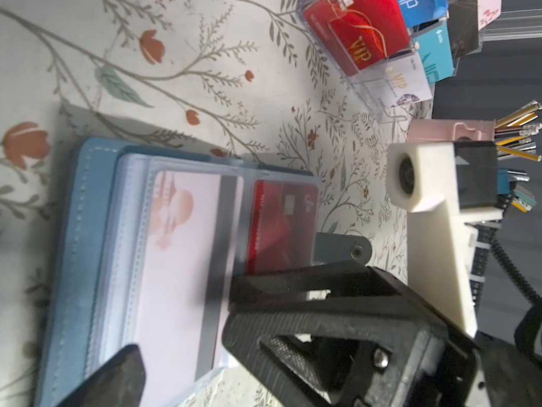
What's the remaining forward stroke to the red card at (283, 210)?
a. 10.4 cm
b. 2.4 cm
c. 5.0 cm
a
Could you work out how far sideways the hand needs to shift to line up with the red card at (283, 210)?
Left by 1.5 cm.
